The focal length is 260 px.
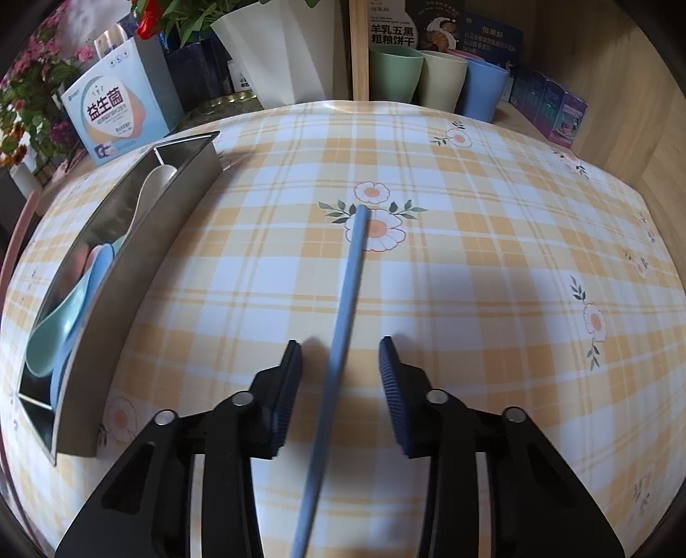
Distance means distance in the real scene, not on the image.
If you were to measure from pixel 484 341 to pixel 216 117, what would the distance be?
0.52m

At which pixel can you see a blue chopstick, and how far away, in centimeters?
(347, 309), 14.0 centimeters

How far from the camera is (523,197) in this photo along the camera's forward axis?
0.19 metres

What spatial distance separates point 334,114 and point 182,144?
6.55 inches

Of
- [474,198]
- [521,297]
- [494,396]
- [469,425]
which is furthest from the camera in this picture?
[474,198]

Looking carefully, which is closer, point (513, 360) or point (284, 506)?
point (284, 506)

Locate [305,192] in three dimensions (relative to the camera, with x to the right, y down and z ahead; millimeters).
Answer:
(-25, -70, 192)

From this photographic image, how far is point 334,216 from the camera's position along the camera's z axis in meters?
0.18

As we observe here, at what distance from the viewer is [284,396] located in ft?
0.27

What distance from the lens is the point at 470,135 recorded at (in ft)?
0.79

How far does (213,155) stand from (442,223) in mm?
200

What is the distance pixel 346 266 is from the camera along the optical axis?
0.15 metres

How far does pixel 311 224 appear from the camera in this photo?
174 mm

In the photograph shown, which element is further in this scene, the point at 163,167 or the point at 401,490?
the point at 163,167

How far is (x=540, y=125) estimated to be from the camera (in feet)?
1.06

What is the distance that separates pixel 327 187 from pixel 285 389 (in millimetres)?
156

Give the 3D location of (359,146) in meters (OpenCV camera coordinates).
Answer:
(0.019, -0.132, 0.227)

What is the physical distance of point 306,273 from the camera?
15.3cm
